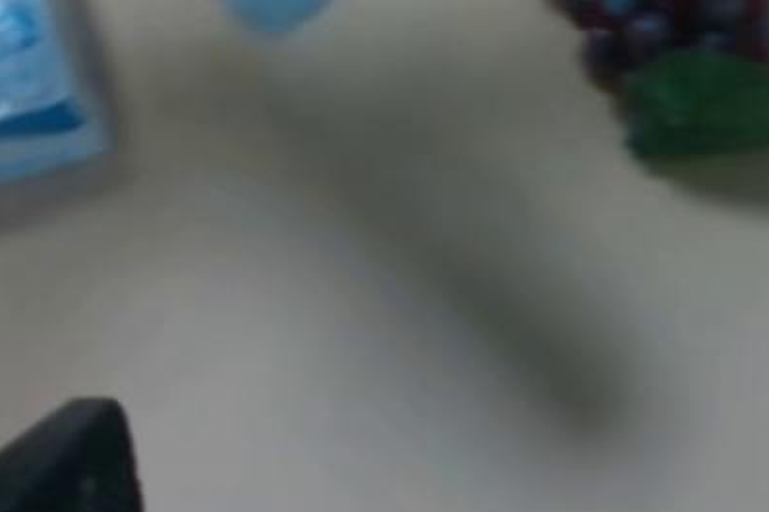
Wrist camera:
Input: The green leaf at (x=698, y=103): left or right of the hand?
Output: The lateral correction needed for the green leaf at (x=698, y=103) is to the right.
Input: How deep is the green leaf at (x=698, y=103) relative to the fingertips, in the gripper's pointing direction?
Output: To be level with the green leaf at (x=698, y=103), the gripper must still advance 0.283 metres.
